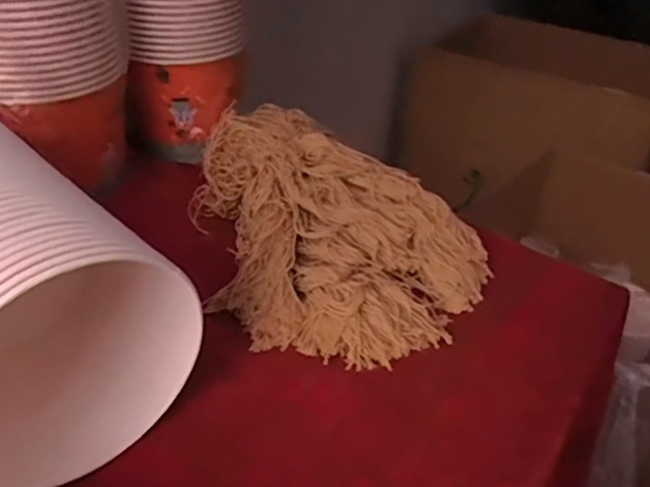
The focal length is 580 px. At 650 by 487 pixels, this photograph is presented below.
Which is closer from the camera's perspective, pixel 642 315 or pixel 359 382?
pixel 359 382

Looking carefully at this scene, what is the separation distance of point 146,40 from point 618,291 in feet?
1.808

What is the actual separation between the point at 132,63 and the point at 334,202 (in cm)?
29.4

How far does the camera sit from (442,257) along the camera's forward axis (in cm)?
55.6

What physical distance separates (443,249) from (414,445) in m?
0.200

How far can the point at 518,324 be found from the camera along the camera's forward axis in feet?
1.772

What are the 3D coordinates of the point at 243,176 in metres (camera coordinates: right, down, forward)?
(-0.084, -0.069, 0.597)

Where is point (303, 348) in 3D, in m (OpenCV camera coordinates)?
(-0.018, 0.087, 0.484)

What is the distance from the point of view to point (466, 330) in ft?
1.687

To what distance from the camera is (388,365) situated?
47.1cm

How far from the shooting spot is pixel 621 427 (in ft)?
2.115

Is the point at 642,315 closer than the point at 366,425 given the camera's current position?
No

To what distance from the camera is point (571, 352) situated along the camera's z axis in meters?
0.532

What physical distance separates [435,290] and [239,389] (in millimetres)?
205

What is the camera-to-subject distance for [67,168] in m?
0.618

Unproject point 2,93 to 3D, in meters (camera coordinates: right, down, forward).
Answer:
(-0.288, -0.134, 0.525)

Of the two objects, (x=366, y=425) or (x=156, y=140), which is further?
(x=156, y=140)

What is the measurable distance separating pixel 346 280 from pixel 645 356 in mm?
779

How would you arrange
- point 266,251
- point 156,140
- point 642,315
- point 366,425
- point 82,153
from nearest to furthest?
point 366,425 < point 266,251 < point 82,153 < point 156,140 < point 642,315

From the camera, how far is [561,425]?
44.4 cm

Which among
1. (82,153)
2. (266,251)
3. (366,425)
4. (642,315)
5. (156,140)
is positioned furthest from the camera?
(642,315)

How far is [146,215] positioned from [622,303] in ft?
1.632

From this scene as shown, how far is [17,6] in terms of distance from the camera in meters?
0.507
